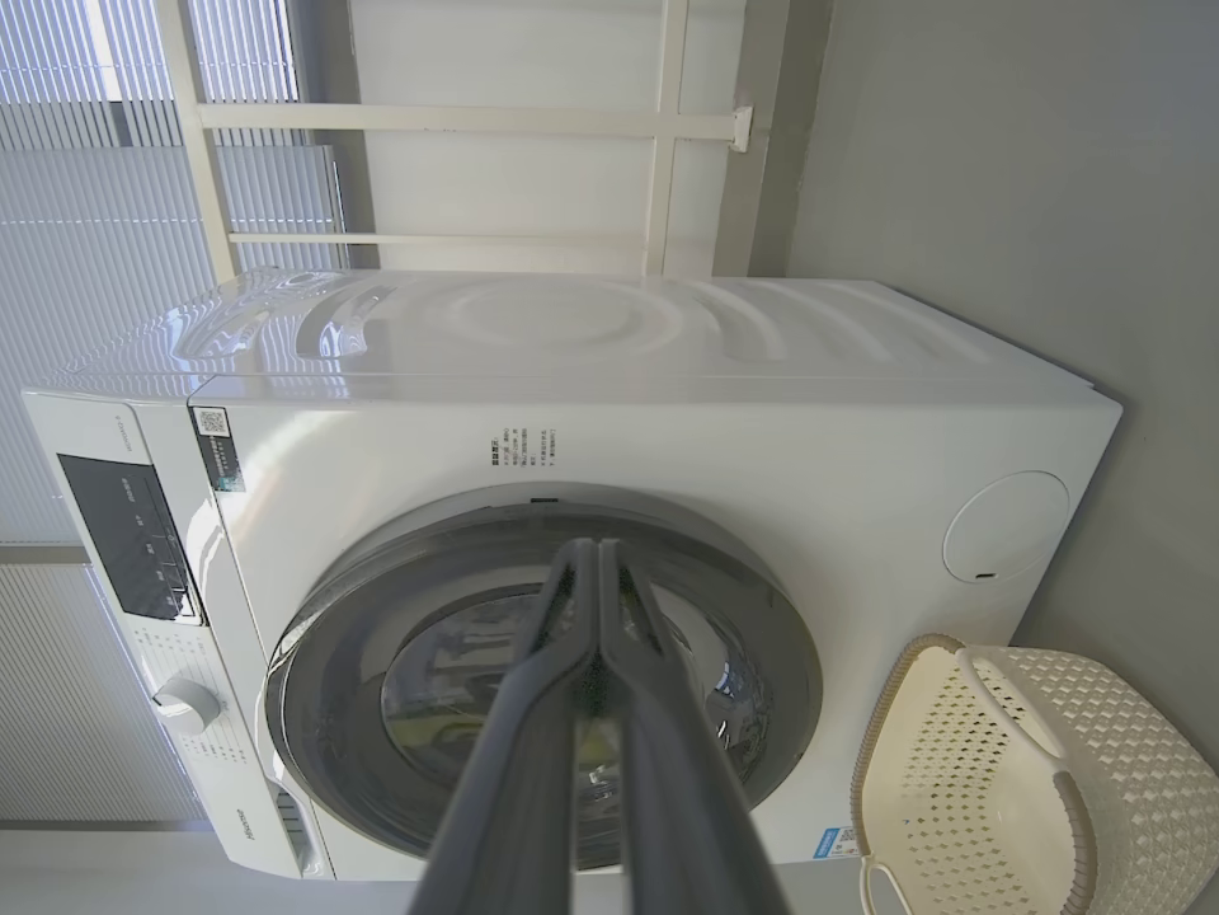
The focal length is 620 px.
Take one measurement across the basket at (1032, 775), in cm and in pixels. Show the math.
True size ≈ 27.5 cm
Opposite edges: (855, 775), (1215, 775)
Size in pixels = 1215 - 855 = 360 px
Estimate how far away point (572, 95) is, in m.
1.033
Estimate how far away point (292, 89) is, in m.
0.965
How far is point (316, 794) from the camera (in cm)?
52.3
